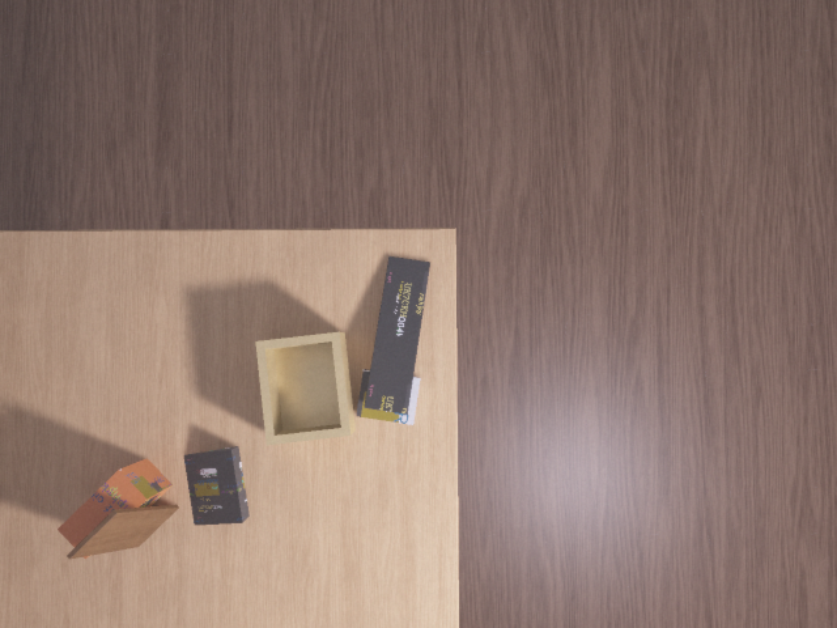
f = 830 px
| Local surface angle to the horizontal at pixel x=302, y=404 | 0 deg |
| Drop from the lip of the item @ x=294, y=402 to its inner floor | 53 millimetres |
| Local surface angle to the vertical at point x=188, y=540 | 90 deg |
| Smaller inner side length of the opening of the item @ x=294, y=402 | 69 millimetres |
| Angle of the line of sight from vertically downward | 2 deg |
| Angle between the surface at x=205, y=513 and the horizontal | 30 deg |
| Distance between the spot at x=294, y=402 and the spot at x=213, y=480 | 119 millimetres |
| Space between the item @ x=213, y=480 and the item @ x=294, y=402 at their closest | 43 millimetres |
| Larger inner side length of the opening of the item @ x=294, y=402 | 89 millimetres |
